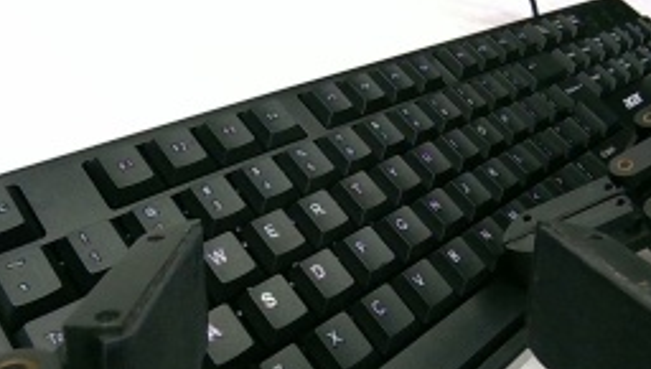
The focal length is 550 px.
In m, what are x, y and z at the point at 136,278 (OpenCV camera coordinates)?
(-0.027, 0.013, 0.077)

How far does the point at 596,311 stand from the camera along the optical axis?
3.16 inches

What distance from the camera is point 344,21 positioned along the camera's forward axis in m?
0.301

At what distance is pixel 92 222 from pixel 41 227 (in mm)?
13

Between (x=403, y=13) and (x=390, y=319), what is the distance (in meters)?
0.216

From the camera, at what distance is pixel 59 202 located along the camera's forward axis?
15.5cm

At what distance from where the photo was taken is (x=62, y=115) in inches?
7.88

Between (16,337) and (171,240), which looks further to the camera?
(16,337)

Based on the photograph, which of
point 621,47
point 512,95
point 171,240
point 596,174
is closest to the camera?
point 171,240

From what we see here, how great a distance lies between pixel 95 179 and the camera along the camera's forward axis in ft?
0.543

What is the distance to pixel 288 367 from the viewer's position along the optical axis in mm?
143

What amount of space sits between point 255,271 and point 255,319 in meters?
0.015

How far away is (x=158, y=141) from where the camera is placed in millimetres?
176

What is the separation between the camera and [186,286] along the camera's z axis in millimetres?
89

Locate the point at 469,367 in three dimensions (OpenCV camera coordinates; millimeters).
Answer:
(44, 56, 165)

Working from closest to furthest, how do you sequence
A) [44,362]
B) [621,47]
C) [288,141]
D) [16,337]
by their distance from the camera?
1. [44,362]
2. [16,337]
3. [288,141]
4. [621,47]

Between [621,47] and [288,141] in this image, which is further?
[621,47]

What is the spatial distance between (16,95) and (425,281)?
0.158 metres

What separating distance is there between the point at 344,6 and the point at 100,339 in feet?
0.907

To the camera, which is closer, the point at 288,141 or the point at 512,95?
the point at 288,141

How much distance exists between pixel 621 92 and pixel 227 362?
10.70 inches

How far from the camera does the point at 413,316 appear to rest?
0.543 feet

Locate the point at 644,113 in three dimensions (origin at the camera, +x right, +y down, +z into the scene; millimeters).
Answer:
(112, -25, 195)
